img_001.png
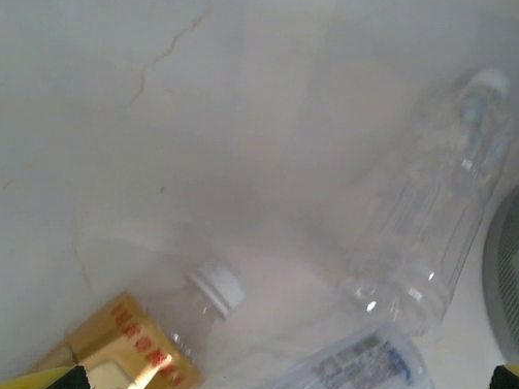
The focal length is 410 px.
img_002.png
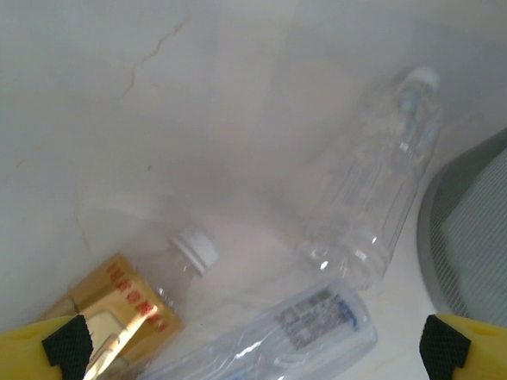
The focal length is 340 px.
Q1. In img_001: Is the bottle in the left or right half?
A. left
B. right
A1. B.

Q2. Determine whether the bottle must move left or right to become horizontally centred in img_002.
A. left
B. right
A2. A.

